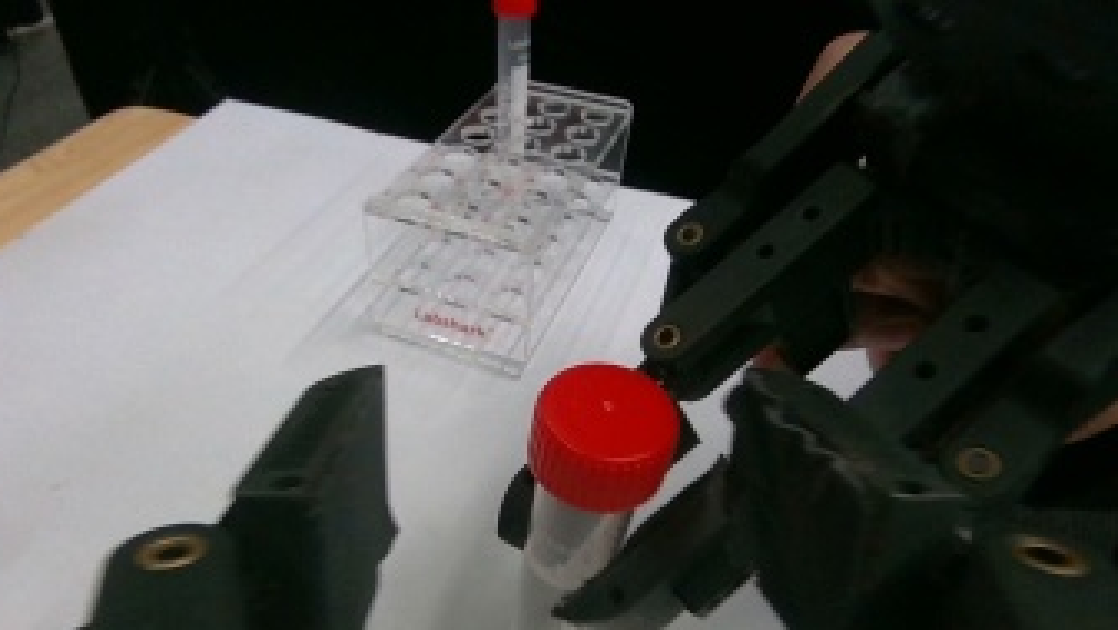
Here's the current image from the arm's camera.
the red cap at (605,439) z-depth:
0.101 meters.
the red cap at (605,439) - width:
0.020 meters.
